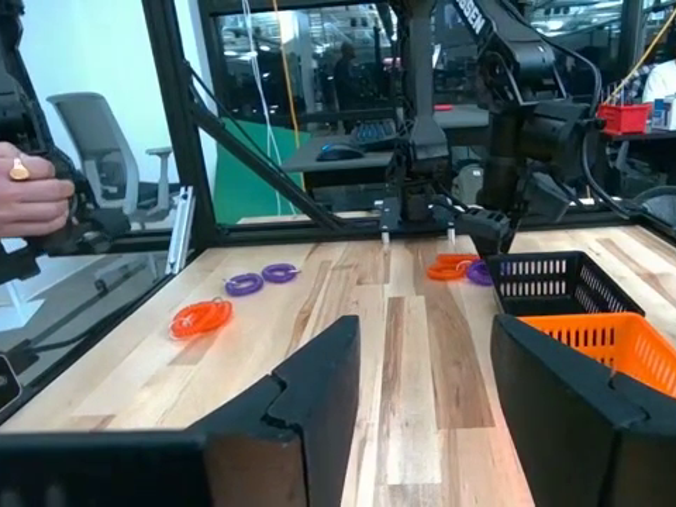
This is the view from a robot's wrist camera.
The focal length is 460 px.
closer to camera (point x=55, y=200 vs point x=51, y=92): point x=55, y=200
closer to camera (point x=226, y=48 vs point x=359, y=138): point x=359, y=138
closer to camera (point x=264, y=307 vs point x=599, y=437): point x=599, y=437
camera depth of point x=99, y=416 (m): 0.407
